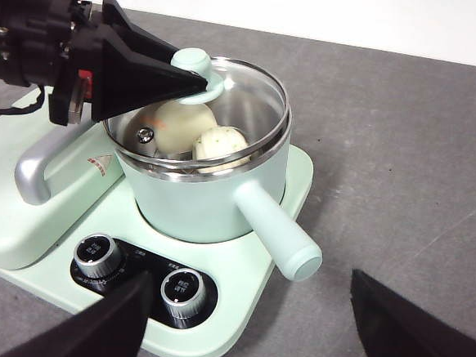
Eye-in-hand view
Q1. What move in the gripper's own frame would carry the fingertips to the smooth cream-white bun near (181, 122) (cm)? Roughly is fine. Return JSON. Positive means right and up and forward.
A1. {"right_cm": -7, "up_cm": 1, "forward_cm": 24}

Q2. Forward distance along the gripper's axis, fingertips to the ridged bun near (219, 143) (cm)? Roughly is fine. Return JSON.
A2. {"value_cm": 22}

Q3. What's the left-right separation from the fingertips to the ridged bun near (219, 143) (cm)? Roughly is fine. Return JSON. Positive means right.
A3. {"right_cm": -3}

